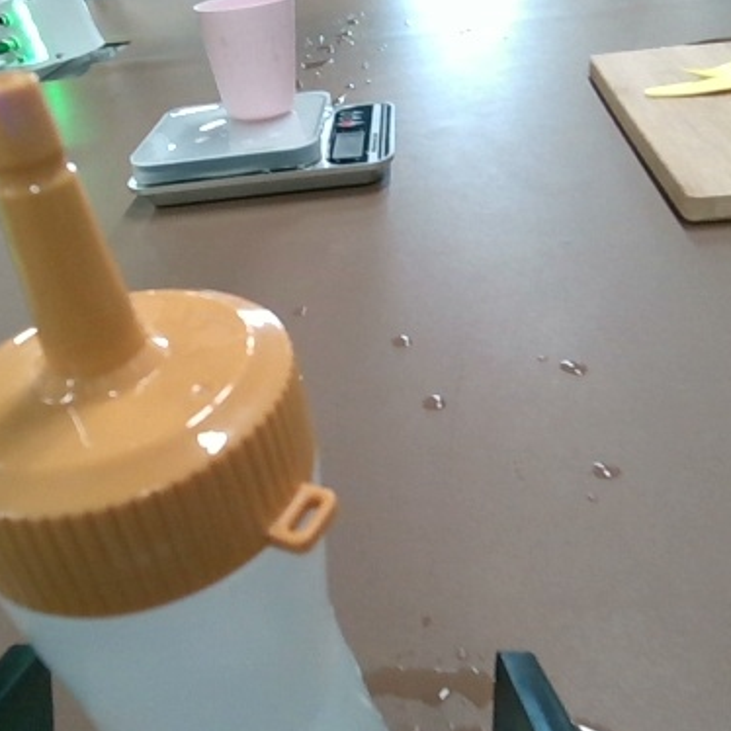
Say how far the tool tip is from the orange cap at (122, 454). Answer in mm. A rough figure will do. 95 mm
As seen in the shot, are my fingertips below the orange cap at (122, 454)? yes
